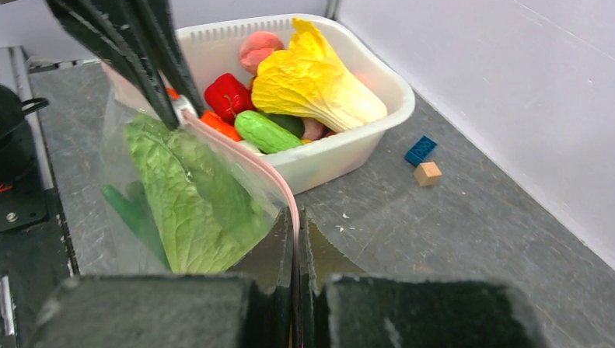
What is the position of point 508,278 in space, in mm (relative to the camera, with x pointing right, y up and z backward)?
(302, -157, -505)

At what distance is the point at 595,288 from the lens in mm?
524

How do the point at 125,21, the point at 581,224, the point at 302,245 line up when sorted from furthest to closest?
the point at 581,224, the point at 125,21, the point at 302,245

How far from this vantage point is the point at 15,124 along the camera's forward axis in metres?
0.39

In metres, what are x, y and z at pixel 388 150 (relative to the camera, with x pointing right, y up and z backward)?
(0.150, 0.044, -0.628)

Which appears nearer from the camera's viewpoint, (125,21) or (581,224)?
(125,21)

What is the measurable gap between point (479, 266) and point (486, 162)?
239 mm

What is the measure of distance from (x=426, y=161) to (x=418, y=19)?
335 mm

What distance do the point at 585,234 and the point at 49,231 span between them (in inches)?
32.64

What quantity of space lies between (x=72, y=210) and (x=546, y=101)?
76.2 cm

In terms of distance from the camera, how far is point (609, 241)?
1.861 feet

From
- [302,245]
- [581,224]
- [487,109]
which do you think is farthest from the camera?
[487,109]

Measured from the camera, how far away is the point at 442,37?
0.70 m

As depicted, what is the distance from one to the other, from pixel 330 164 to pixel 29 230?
1.308 ft

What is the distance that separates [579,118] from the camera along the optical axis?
551 millimetres

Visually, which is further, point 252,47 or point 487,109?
point 487,109

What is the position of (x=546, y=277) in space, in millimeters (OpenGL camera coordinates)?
(368, -160, -518)

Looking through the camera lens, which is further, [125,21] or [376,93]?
[376,93]

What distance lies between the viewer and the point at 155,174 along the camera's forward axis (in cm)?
20.2

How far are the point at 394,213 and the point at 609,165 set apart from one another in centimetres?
34.7

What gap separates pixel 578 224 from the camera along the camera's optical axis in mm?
594

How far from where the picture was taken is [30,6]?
59.0cm

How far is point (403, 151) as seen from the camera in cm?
63.4
